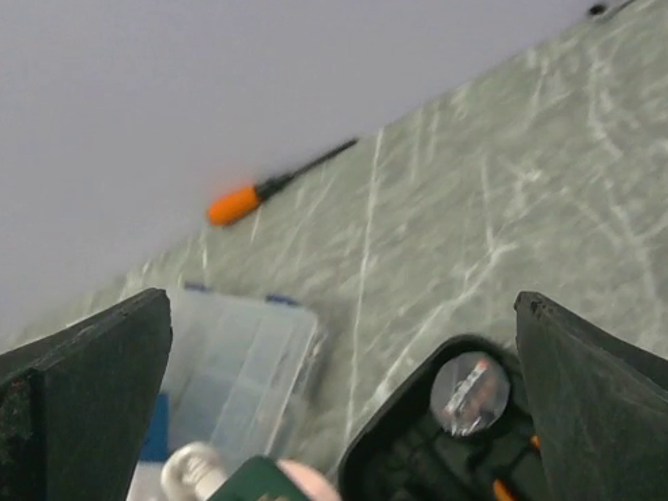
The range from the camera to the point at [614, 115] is 44.0 cm.
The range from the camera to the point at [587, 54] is 48.4 cm.
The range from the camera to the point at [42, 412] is 9.4 cm.
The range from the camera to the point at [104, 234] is 68.9 cm.
